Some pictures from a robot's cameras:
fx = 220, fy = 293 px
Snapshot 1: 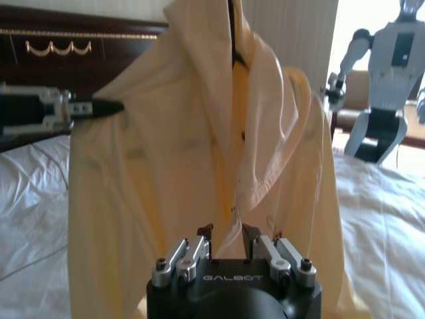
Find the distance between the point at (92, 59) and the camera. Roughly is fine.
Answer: 1.4 meters.
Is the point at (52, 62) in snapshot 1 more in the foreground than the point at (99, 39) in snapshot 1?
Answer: Yes.
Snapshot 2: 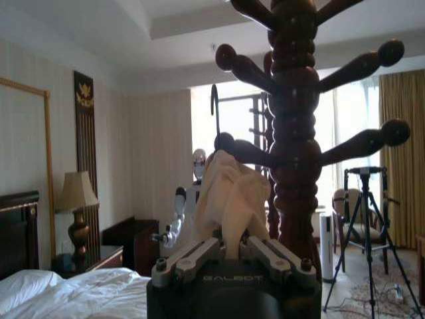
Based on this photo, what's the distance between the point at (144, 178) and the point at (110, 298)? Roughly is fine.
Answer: 2.4 meters.
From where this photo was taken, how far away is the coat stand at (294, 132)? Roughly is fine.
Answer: 0.4 meters.
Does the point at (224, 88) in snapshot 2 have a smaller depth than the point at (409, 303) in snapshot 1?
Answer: No.
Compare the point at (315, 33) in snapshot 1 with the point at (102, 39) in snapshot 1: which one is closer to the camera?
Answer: The point at (102, 39) in snapshot 1.
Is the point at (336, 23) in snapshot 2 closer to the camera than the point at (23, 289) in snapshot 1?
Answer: No.
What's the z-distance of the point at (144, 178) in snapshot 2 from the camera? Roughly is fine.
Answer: 3.8 meters.
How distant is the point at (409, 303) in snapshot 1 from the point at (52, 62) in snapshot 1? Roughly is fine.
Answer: 1.7 meters.
